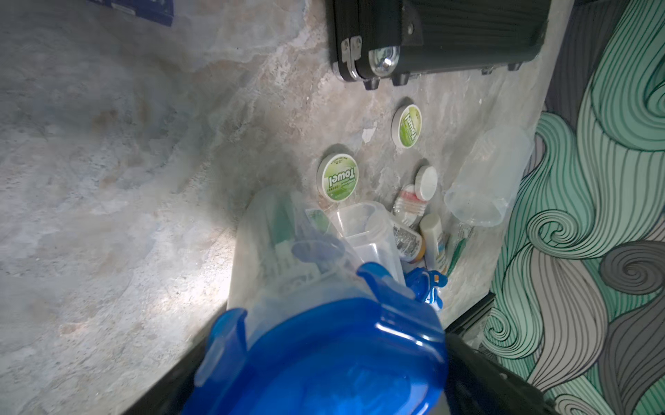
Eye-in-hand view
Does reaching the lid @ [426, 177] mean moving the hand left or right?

right

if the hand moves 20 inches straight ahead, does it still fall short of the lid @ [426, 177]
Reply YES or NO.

NO

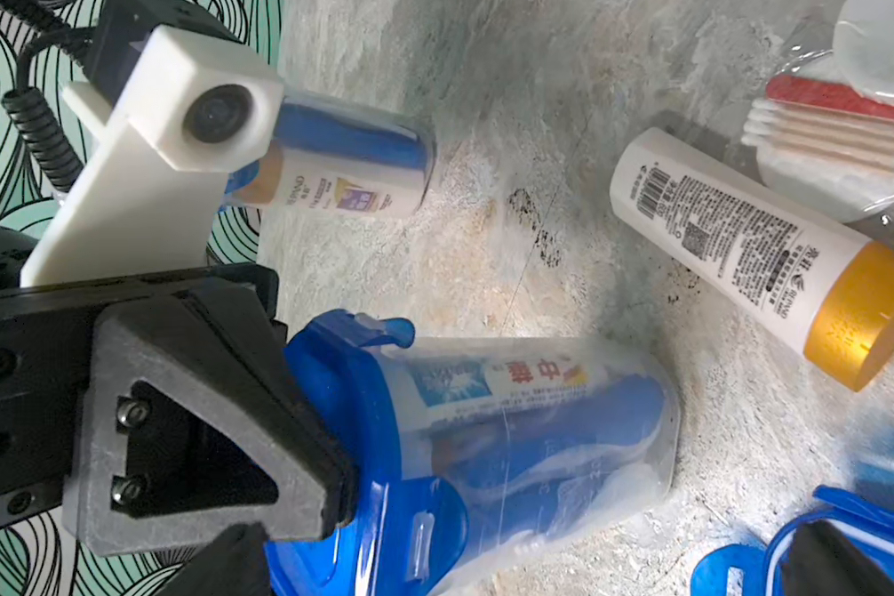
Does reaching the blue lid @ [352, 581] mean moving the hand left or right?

left

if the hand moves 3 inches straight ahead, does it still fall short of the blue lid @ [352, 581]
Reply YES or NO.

NO

